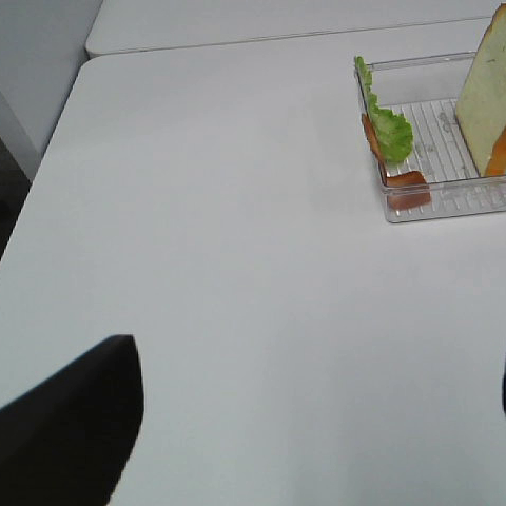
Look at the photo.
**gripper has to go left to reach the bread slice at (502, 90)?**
no

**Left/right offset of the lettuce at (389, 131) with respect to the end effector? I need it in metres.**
0.072 metres to the right

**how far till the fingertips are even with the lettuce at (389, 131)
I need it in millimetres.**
around 390 millimetres

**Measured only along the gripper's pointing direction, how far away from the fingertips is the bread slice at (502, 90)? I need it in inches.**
around 14.3 inches

